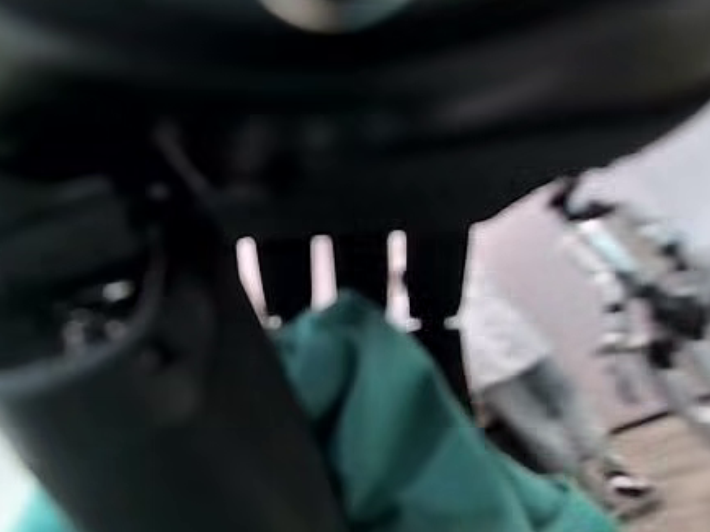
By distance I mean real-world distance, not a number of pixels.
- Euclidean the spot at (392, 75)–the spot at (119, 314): 4 centimetres.
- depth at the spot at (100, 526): 6 centimetres.
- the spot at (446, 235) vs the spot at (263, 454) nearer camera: The spot at (263, 454).
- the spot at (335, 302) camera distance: 10 centimetres.
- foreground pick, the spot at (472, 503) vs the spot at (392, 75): The spot at (392, 75).
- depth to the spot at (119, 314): 6 centimetres.
